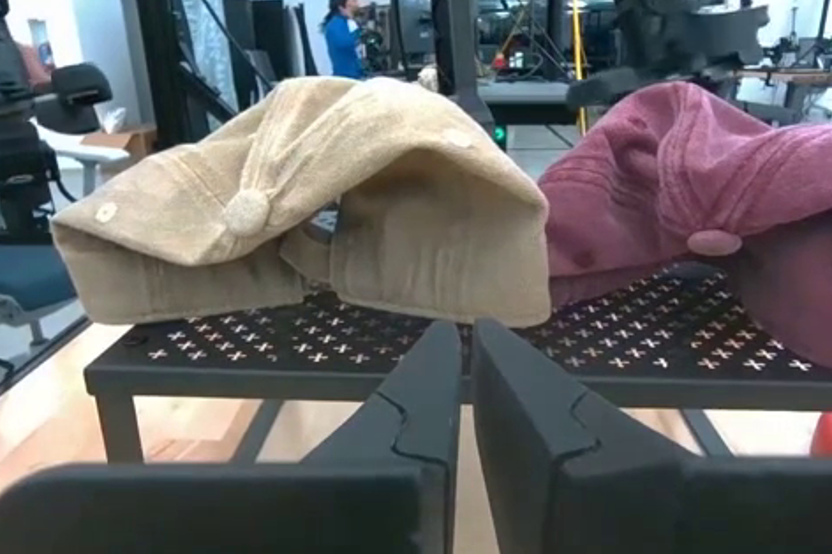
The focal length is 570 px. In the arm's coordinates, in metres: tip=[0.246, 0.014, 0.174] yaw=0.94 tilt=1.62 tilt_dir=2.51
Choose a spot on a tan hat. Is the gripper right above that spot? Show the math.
Tan hat: pixel (193, 242)
Spot straight below the gripper: below the image
Gap right in the image ~ -0.092 m
Gap up in the image ~ 0.105 m
Image right, in the arm's axes = (cos(yaw), sin(yaw)) = (cos(0.94), sin(0.94)) = (0.590, 0.808)
Image up, in the arm's axes = (-sin(yaw), cos(yaw)) = (-0.808, 0.590)
Move = gap right * image right + gap up * image up = -0.092 * (0.590, 0.808) + 0.105 * (-0.808, 0.590) = (-0.139, -0.012) m
Goal = tip + move = (0.246, 0.014) + (-0.139, -0.012) = (0.107, 0.002) m
Length of the move = sqrt((-0.139)**2 + (-0.012)**2) = 0.140 m
Lined up (within 0.02 m)? 0.140 >= 0.02, so no
